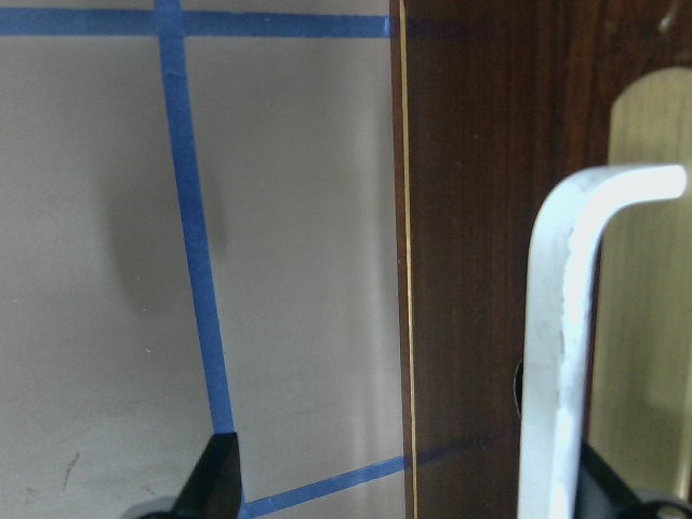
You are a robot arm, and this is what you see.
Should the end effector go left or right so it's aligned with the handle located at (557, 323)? right
